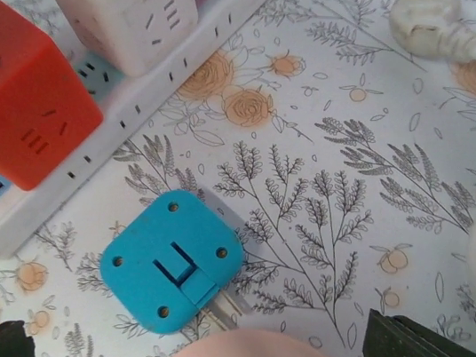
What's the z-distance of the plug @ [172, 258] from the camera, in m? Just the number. 0.191
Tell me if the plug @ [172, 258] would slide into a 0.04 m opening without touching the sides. no
